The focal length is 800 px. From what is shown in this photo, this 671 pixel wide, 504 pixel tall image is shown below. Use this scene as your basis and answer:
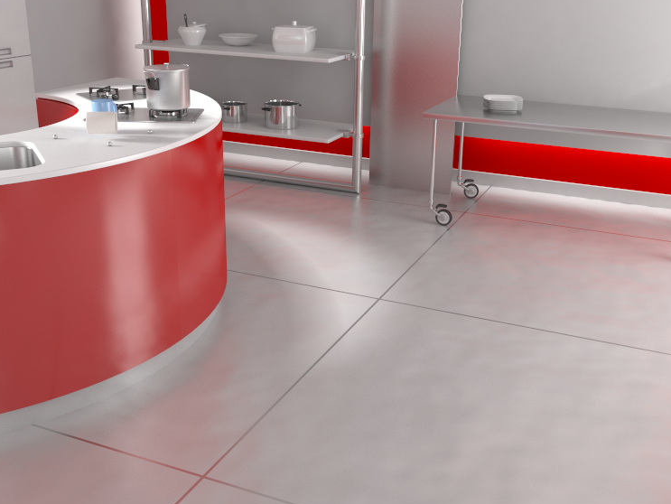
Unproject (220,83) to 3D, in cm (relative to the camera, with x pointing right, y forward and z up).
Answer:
(-86, 599, 126)

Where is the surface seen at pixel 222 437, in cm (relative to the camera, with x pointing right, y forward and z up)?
(-38, 271, -62)

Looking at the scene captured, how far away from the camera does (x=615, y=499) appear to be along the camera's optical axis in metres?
2.43

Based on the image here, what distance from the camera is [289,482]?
8.16 feet

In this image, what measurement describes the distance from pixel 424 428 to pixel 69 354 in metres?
1.24

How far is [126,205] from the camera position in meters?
2.76

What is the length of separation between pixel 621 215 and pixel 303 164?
2376 millimetres

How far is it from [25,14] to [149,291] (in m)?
3.19

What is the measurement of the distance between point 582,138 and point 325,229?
1747 mm

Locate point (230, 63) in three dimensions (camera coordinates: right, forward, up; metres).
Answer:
(-0.77, 5.90, 1.39)

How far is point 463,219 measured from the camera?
493cm

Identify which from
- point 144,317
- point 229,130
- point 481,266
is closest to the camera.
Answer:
point 144,317

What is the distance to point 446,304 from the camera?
147 inches

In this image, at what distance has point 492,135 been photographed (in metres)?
5.26

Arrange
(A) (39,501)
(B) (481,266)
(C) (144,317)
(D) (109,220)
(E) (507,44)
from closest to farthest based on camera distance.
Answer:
(A) (39,501), (D) (109,220), (C) (144,317), (B) (481,266), (E) (507,44)

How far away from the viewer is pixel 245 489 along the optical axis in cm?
246

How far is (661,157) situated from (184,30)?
3279 mm

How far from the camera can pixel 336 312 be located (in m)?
3.64

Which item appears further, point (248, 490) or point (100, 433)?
point (100, 433)

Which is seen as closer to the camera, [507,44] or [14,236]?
[14,236]

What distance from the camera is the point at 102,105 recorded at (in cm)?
299

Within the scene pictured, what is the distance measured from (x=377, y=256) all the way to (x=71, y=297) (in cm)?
199
